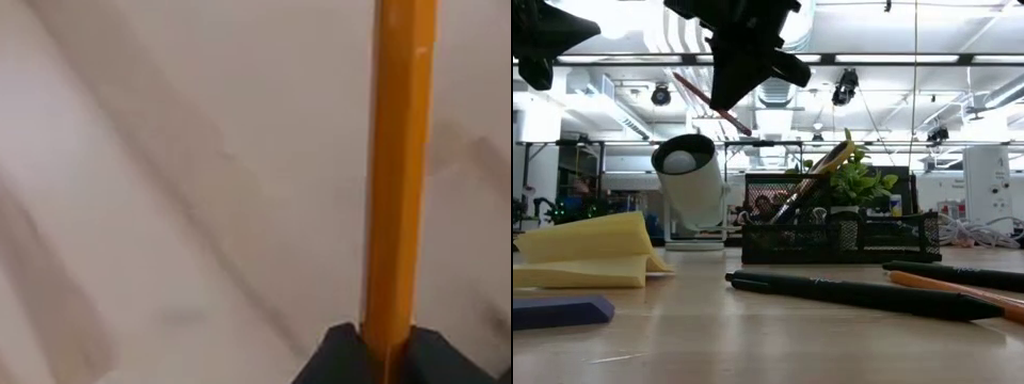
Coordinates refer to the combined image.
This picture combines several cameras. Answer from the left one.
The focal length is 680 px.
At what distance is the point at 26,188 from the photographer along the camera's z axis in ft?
1.03

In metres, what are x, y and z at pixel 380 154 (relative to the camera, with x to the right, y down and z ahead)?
(0.017, -0.005, 0.090)

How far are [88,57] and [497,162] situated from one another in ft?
0.62

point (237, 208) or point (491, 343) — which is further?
point (237, 208)

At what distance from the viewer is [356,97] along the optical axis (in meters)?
0.30

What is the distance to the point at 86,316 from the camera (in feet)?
0.96

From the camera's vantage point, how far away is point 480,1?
1.007 ft

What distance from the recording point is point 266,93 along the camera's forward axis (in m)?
0.31

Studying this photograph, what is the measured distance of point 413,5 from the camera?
8.4 cm

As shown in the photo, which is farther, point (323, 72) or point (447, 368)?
point (323, 72)

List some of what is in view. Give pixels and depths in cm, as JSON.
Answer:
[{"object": "orange pencil", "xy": [401, 108], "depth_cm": 8.7}]

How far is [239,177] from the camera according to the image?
0.30 meters

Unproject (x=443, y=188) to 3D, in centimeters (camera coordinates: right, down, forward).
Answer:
(8.0, -0.2, 28.6)

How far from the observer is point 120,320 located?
0.955 feet

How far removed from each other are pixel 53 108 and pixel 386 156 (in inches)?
10.19

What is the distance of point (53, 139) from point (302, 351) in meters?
0.15

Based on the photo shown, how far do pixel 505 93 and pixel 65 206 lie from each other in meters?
0.20

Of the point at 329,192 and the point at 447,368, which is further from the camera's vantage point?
the point at 329,192
